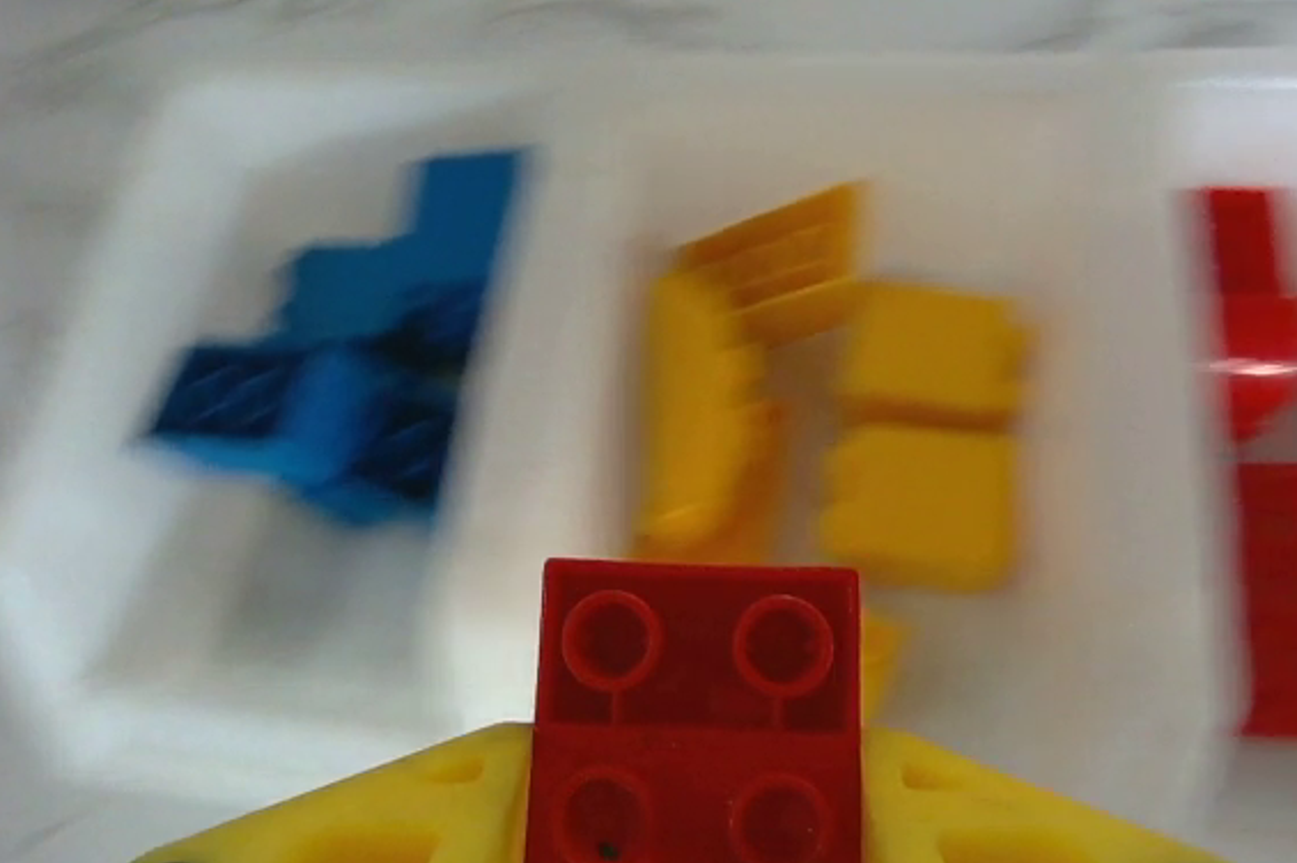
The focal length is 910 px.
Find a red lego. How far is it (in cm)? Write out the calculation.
Location: (694, 786)
Edges: (533, 767), (859, 767)
Apparent span = 859 − 533 = 326 px
True span ≈ 3.0 cm
Distance = focal length × true span / apparent span = 910 × 3.0 / 326 = 8.4 cm
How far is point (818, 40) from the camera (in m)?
0.314
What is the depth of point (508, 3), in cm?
34.3
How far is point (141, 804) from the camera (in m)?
0.247
